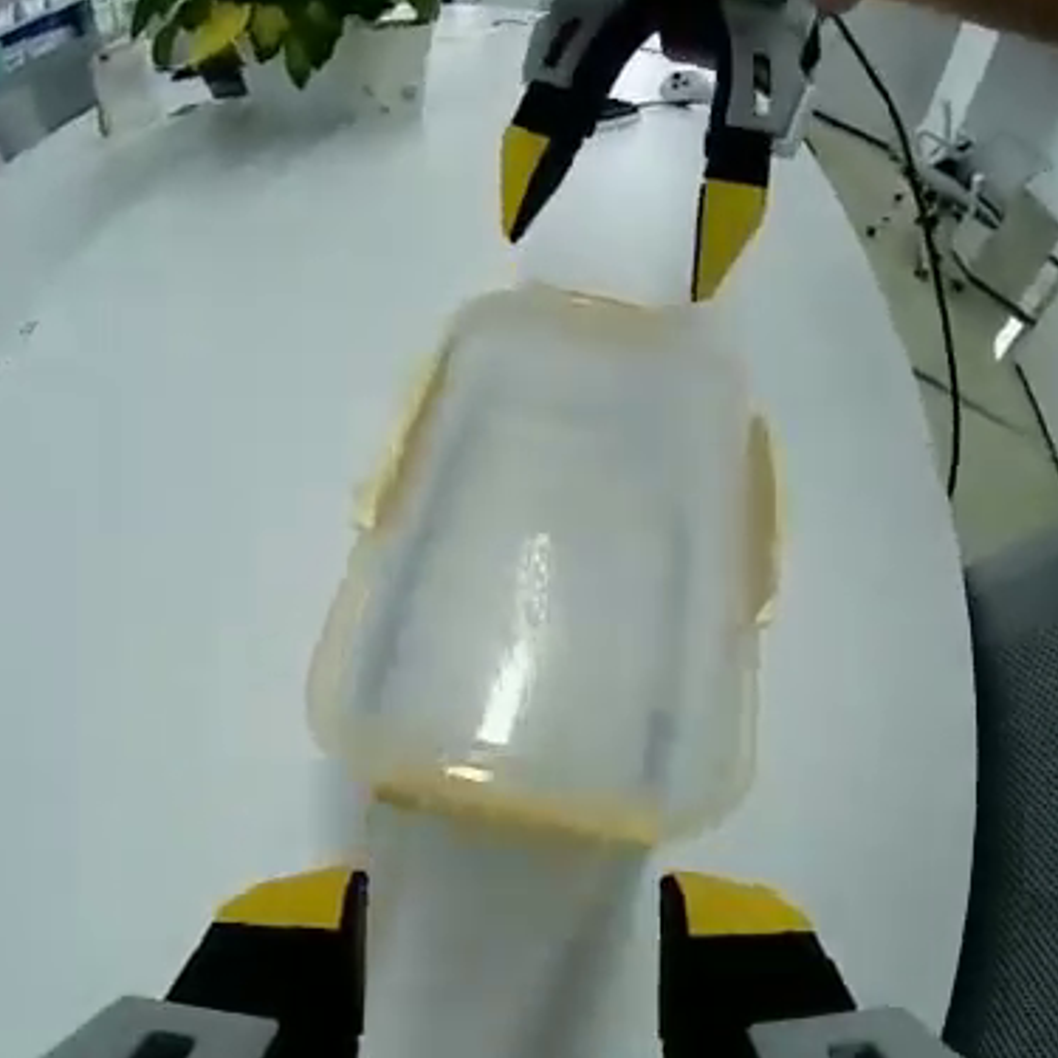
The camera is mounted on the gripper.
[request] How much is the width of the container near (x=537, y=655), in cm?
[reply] 17.2 centimeters
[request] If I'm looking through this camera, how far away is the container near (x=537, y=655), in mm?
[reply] 215 millimeters
